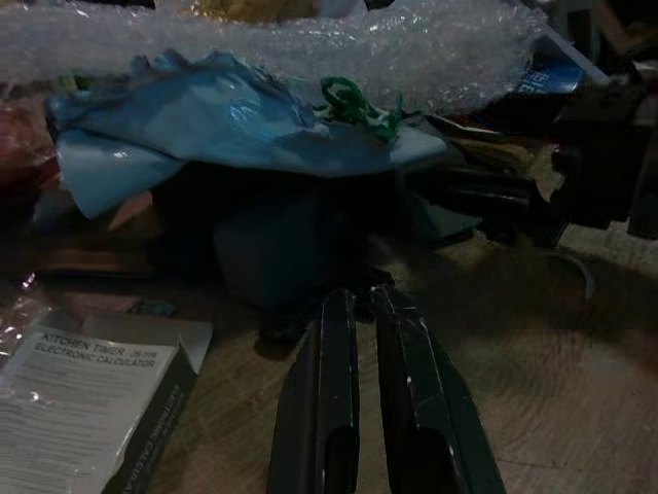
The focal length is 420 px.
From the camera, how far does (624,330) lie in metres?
0.214

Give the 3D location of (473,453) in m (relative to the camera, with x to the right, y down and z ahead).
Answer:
(0.021, 0.031, 0.063)

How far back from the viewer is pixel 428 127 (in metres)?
0.239

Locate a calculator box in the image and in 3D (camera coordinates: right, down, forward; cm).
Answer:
(82, 402), at (-10.7, 6.7, 17.7)

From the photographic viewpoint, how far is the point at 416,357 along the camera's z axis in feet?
0.250

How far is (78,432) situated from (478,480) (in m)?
0.168

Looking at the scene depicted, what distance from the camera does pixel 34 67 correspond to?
188 millimetres

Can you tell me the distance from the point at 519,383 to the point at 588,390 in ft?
0.097

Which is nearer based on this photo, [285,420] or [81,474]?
[285,420]

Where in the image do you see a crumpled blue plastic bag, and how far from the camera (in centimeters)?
(236, 114), 18.6 centimeters

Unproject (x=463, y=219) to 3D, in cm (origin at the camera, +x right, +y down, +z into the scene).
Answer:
(8.5, -1.7, 27.2)

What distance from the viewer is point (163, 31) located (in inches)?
8.11

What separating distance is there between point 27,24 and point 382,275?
0.693 ft

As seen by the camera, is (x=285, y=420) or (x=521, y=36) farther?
(x=521, y=36)

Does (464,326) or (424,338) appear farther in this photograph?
(464,326)

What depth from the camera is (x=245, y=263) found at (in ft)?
0.744

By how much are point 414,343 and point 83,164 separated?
166 mm

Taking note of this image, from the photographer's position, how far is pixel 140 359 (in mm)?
196

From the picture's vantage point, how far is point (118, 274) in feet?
0.879
